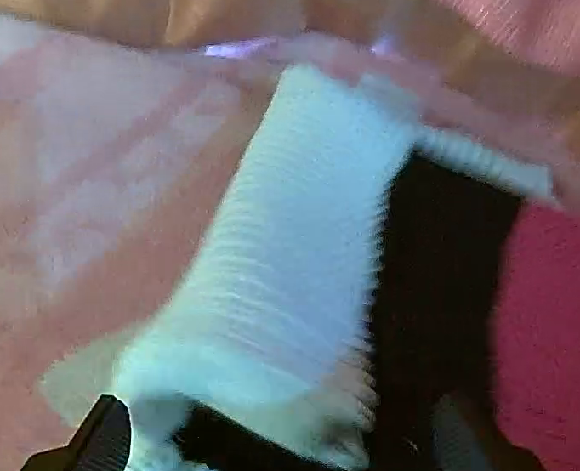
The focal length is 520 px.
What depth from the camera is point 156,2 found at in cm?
23.4

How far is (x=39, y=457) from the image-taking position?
0.267 feet

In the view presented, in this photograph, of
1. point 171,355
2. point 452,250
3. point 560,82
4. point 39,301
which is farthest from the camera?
point 560,82

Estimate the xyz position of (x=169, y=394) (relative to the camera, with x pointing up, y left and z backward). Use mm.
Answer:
(-41, 31, -129)

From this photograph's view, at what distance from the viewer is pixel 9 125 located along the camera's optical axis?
0.644 feet

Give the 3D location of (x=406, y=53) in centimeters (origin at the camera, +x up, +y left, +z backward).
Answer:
(9.3, -5.9, -25.1)

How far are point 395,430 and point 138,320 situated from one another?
0.088 metres

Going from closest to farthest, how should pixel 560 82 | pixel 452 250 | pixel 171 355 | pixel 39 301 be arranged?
pixel 171 355
pixel 39 301
pixel 452 250
pixel 560 82

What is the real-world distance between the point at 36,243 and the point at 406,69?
0.647 feet

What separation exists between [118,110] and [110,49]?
1.67 inches

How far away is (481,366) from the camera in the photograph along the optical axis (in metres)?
0.166

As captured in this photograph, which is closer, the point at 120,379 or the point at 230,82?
the point at 120,379

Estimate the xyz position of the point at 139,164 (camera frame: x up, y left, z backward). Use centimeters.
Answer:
(2.9, 6.0, -20.3)

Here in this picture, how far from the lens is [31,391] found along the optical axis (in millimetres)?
138

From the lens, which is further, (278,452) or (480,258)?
(480,258)

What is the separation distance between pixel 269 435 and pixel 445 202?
124 millimetres

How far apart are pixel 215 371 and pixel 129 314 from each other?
0.047 meters

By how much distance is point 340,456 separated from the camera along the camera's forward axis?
135 mm

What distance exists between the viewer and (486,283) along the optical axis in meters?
0.189

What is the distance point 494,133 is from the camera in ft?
0.864

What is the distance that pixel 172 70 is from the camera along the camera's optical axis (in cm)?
24.0

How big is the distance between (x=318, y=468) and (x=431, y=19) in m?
0.197
